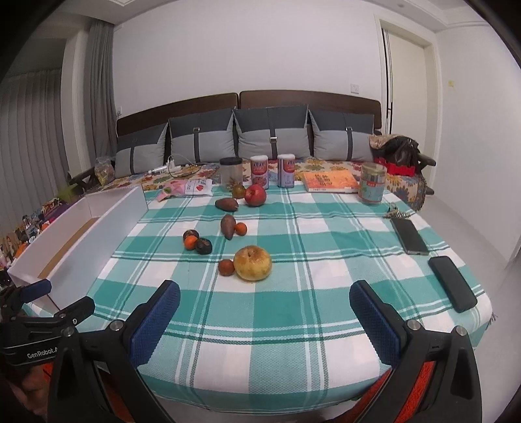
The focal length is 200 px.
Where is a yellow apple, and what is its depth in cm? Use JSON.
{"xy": [252, 263], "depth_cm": 33.0}
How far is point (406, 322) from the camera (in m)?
0.06
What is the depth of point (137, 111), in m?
1.45
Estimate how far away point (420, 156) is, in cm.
107.6
